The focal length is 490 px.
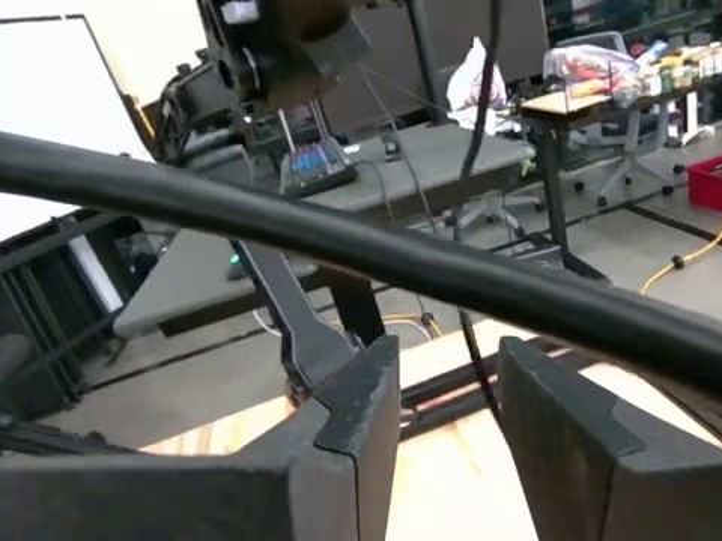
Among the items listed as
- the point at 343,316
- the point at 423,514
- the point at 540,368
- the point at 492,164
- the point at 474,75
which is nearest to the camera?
the point at 540,368

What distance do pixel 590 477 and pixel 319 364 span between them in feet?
1.61

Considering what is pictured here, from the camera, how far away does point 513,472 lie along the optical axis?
50.1cm

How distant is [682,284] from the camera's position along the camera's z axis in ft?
6.40

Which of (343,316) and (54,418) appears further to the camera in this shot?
(54,418)

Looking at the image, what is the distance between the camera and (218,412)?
2.17 m

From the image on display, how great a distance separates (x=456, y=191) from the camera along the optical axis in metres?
0.83

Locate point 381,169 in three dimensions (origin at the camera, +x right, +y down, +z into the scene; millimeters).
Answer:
(43, -202, 971)

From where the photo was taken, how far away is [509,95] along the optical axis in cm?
285.5

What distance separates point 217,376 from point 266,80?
92.28 inches

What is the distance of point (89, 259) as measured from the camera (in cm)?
293.1

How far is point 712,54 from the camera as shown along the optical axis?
72.12 inches

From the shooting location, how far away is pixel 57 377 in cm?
255.2

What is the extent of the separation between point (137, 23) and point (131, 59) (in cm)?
19.8

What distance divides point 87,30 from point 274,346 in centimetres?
196.2

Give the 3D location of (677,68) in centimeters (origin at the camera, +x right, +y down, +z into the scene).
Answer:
(126.8, -81.1, 182.3)

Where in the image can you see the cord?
(480, 374)

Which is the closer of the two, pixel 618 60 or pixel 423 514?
pixel 423 514
